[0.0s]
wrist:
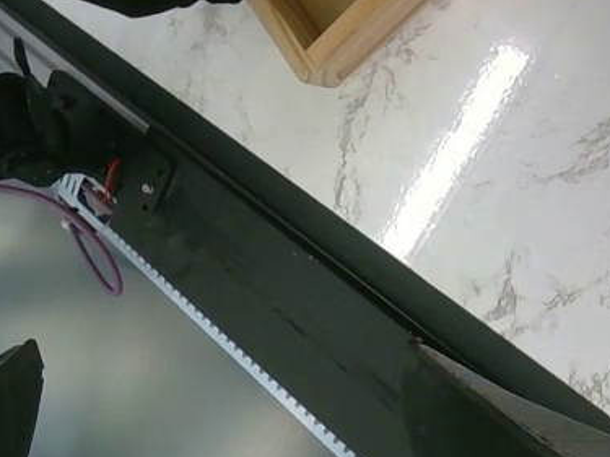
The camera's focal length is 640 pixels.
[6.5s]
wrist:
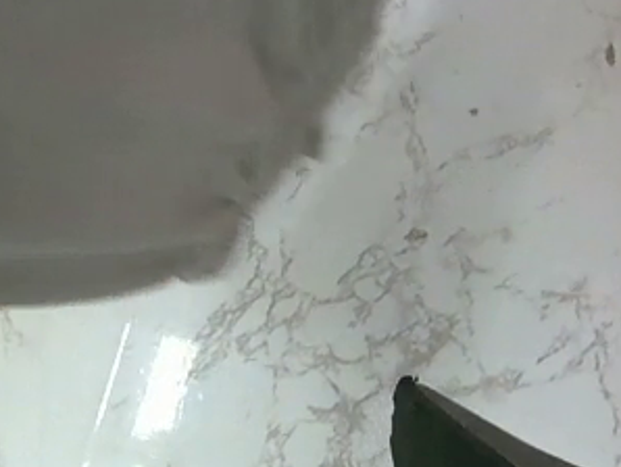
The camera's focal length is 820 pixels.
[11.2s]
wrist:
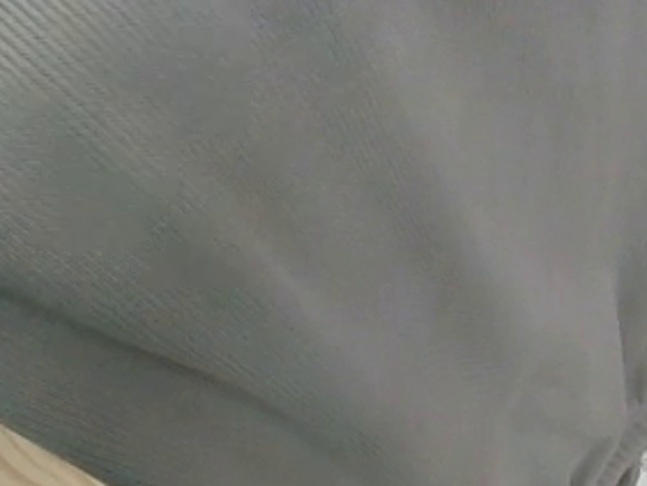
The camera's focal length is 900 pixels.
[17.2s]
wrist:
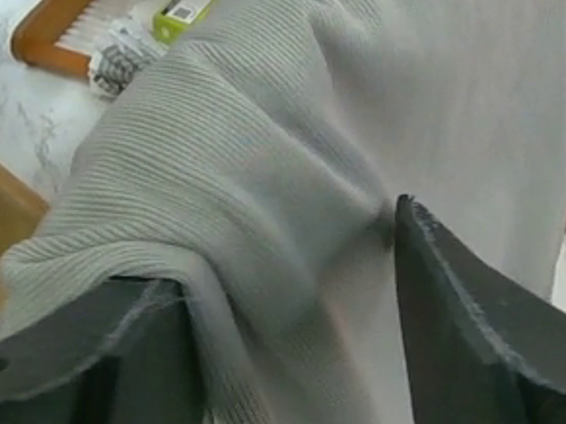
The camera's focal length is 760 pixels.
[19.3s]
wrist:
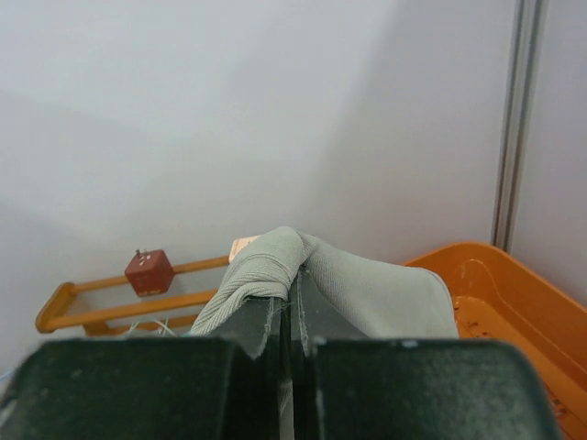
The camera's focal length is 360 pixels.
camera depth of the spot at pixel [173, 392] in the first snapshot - 62 cm
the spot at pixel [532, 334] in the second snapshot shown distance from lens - 48 cm
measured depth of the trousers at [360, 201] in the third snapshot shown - 12 cm
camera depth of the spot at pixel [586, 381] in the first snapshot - 43 cm
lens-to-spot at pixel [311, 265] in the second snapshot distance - 50 cm
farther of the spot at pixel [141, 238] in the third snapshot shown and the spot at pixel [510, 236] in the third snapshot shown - the spot at pixel [510, 236] in the third snapshot shown
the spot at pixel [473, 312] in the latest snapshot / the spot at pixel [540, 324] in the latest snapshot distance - 13 cm
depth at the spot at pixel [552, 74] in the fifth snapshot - 52 cm
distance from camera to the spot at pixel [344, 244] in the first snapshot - 52 cm
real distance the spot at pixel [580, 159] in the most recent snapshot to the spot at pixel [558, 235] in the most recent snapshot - 14 cm
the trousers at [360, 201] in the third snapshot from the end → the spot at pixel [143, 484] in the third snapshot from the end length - 5 cm
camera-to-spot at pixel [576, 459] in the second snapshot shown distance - 46 cm
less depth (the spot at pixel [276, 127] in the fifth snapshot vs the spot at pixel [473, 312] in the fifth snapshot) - the spot at pixel [276, 127] in the fifth snapshot
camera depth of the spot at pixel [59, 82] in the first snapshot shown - 66 cm
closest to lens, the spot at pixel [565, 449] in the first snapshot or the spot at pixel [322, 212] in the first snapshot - the spot at pixel [565, 449] in the first snapshot
